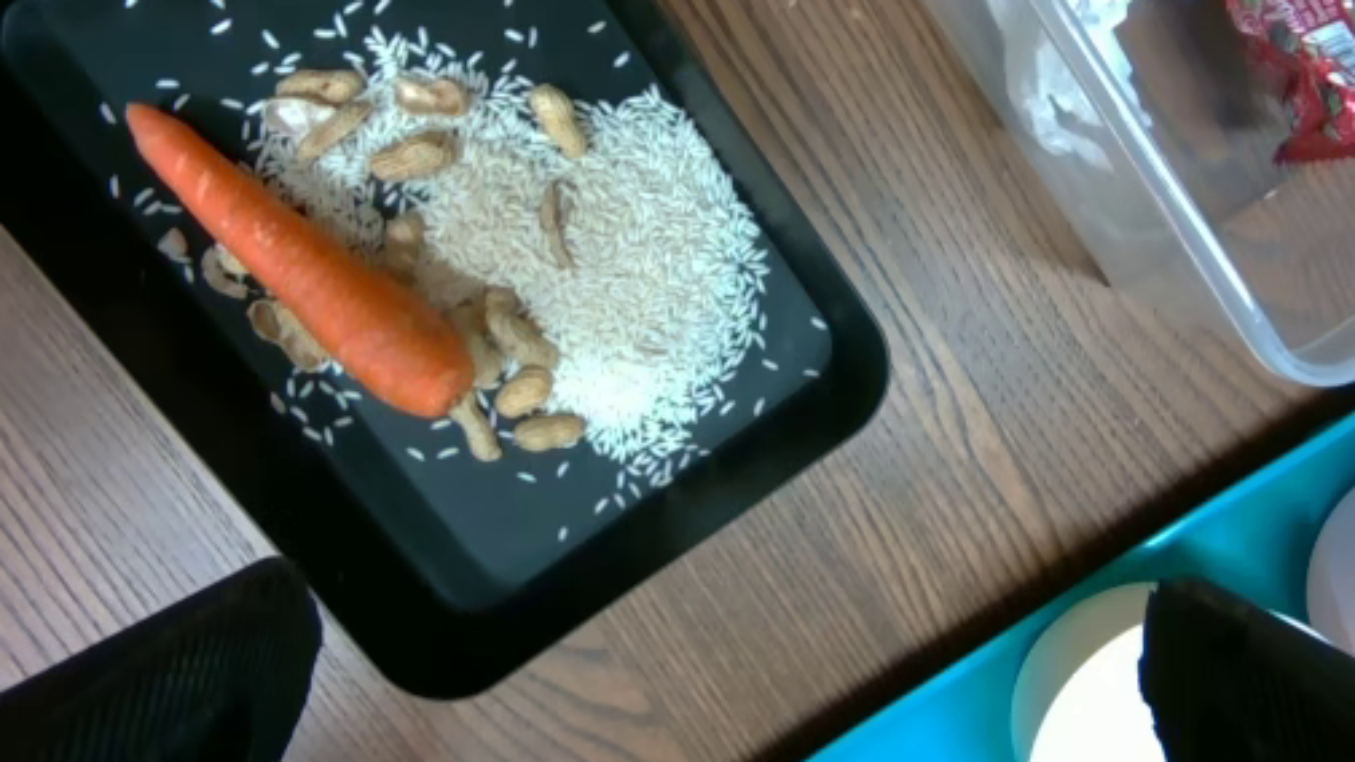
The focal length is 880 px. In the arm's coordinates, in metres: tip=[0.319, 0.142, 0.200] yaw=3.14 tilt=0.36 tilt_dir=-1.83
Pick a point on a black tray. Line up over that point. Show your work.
Black tray: pixel (452, 615)
Where the gripper would land: (674, 336)
Error right in the picture: about -0.078 m
Error up in the picture: about -0.099 m
Picture right, in the arm's axes = (cos(yaw), sin(yaw)) = (cos(3.14), sin(3.14)) = (-1.000, 0.002)
Picture up, in the arm's axes = (-sin(yaw), cos(yaw)) = (-0.002, -1.000)
Move = error right * picture right + error up * picture up = -0.078 * (-1.000, 0.002) + (-0.099) * (-0.002, -1.000) = (0.078, 0.099) m
Goal = tip + move = (0.319, 0.142) + (0.078, 0.099) = (0.397, 0.241) m
Distance to move = sqrt(0.078^2 + 0.099^2) = 0.126 m
Lined up already (within 0.02 m)? 0.126 >= 0.02, so no
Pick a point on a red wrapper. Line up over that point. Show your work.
Red wrapper: pixel (1340, 84)
Where the gripper would land: (674, 336)
Error right in the picture: about 0.185 m
Error up in the picture: about 0.079 m
Picture right, in the arm's axes = (cos(yaw), sin(yaw)) = (cos(3.14), sin(3.14)) = (-1.000, 0.002)
Picture up, in the arm's axes = (-sin(yaw), cos(yaw)) = (-0.002, -1.000)
Move = error right * picture right + error up * picture up = 0.185 * (-1.000, 0.002) + 0.079 * (-0.002, -1.000) = (-0.185, -0.079) m
Goal = tip + move = (0.319, 0.142) + (-0.185, -0.079) = (0.134, 0.063) m
Distance to move = sqrt((-0.185)^2 + (-0.079)^2) = 0.201 m
Lined up already (within 0.02 m)? 0.201 >= 0.02, so no
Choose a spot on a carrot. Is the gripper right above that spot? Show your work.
Carrot: pixel (393, 342)
Where the gripper would land: (674, 336)
Error right in the picture: about -0.084 m
Error up in the picture: about 0.004 m
Picture right, in the arm's axes = (cos(yaw), sin(yaw)) = (cos(3.14), sin(3.14)) = (-1.000, 0.002)
Picture up, in the arm's axes = (-sin(yaw), cos(yaw)) = (-0.002, -1.000)
Move = error right * picture right + error up * picture up = -0.084 * (-1.000, 0.002) + 0.004 * (-0.002, -1.000) = (0.084, -0.004) m
Goal = tip + move = (0.319, 0.142) + (0.084, -0.004) = (0.403, 0.138) m
Distance to move = sqrt(0.084^2 + (-0.004)^2) = 0.084 m
Lined up (within 0.02 m)? 0.084 >= 0.02, so no
